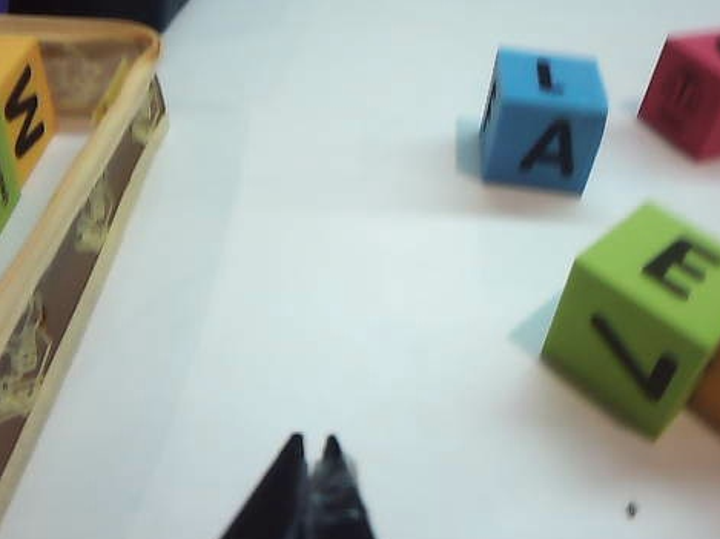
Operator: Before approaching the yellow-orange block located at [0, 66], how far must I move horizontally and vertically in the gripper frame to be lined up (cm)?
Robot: 15.4 left / 2.2 down
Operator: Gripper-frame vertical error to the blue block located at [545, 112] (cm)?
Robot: 4.8 down
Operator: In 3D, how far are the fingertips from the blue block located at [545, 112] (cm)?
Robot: 25.3
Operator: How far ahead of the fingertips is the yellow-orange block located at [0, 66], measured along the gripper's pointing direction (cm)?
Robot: 21.8
